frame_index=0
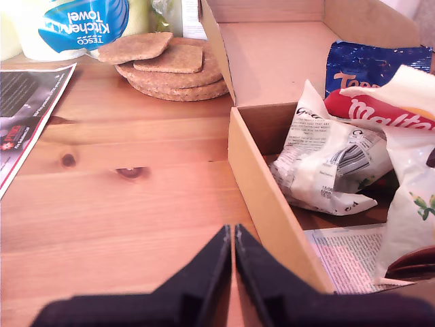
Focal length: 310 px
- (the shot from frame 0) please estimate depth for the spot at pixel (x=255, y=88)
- 32.0 cm
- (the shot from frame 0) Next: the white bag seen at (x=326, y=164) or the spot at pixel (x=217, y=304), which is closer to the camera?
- the spot at pixel (x=217, y=304)
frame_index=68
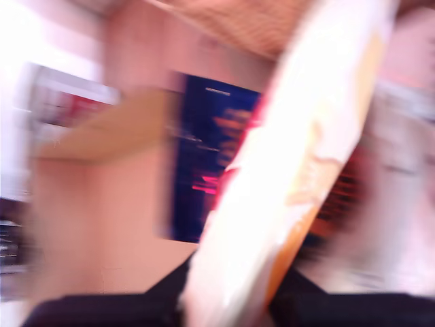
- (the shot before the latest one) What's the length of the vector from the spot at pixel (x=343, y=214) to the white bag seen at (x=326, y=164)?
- 4.3 cm
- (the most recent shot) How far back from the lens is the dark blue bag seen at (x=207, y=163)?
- 18.3 cm
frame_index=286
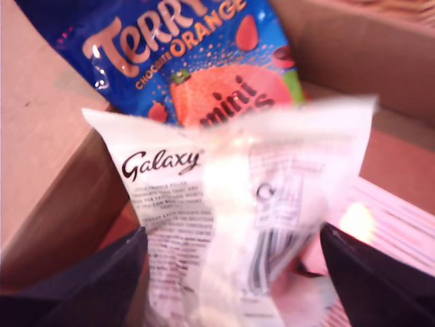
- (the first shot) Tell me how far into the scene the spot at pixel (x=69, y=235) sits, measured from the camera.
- 25.8 cm
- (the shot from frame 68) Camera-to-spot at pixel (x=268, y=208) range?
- 6.9 cm
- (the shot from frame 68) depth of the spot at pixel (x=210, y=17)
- 19.1 cm
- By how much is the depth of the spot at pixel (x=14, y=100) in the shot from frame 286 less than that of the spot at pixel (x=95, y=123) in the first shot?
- 22.2 cm
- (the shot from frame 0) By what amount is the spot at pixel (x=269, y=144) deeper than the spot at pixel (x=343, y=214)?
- 9.0 cm
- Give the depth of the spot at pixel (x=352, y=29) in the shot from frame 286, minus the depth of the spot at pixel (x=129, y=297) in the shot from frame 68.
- 11.6 cm
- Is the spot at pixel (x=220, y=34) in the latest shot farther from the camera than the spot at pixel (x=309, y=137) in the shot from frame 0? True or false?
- false
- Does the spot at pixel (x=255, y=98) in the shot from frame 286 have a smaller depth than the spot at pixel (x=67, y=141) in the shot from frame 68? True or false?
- true
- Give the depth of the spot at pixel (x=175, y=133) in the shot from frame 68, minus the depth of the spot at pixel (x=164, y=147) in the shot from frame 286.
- 3.8 cm
